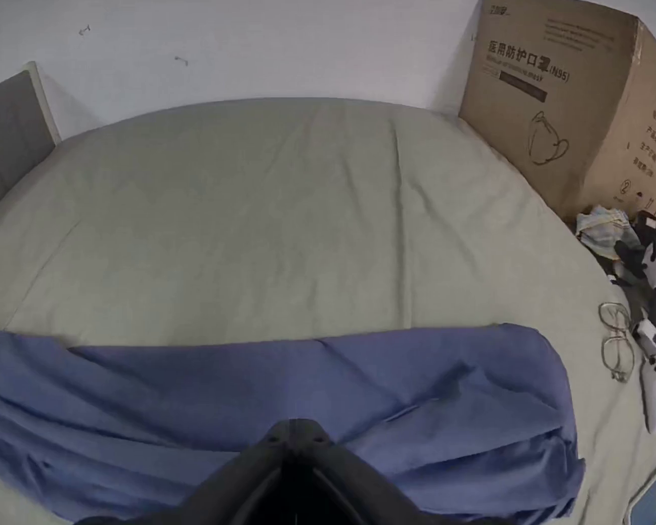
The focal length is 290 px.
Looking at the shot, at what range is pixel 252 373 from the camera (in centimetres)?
19.9

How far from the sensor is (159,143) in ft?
1.80

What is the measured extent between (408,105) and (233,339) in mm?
945

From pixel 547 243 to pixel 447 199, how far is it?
0.19 meters

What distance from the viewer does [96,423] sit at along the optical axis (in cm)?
15.3

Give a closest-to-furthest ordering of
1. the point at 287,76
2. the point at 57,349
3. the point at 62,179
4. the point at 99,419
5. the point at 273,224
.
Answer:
the point at 99,419 → the point at 57,349 → the point at 273,224 → the point at 62,179 → the point at 287,76

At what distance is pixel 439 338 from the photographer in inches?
8.74

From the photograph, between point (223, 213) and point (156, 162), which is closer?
point (223, 213)

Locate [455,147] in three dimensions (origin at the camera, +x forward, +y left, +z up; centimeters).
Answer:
(61.9, -30.5, 27.8)

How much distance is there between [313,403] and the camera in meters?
0.18

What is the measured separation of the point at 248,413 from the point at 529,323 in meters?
0.31

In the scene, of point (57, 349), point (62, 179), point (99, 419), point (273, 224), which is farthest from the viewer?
point (62, 179)

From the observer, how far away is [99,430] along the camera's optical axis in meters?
0.15

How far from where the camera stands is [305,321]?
25.3 cm

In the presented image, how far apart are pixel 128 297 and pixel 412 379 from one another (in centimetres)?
28.7

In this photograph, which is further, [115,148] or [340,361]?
[115,148]

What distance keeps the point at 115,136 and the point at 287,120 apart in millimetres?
509

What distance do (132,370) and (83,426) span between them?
0.07 meters

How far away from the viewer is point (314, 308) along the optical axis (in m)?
0.27

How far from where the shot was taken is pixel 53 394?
158 mm

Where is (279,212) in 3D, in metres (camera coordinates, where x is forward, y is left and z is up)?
(0.366, 0.062, 0.065)

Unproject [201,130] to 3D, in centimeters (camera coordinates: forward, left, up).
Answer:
(59.5, 28.6, 32.1)

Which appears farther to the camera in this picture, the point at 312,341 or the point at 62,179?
the point at 62,179
